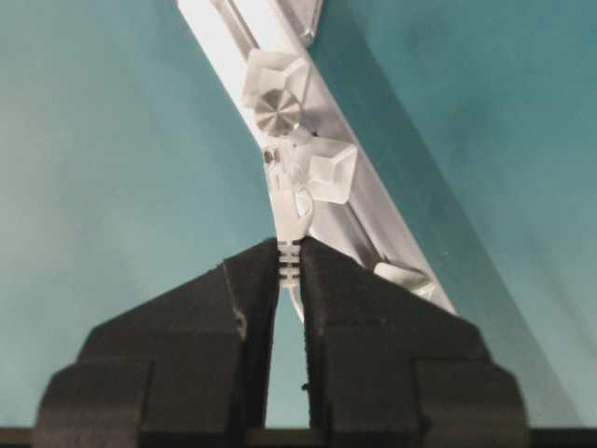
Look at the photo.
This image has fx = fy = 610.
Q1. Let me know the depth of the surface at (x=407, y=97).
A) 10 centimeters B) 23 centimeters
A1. B

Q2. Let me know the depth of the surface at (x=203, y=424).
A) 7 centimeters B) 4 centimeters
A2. A

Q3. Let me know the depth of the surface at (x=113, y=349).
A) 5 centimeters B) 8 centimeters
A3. B

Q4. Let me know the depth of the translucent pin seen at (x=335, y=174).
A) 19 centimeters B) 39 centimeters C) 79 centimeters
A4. A

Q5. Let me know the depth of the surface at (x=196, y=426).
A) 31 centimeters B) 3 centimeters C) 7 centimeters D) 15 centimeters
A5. C

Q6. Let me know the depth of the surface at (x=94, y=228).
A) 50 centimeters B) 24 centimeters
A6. B

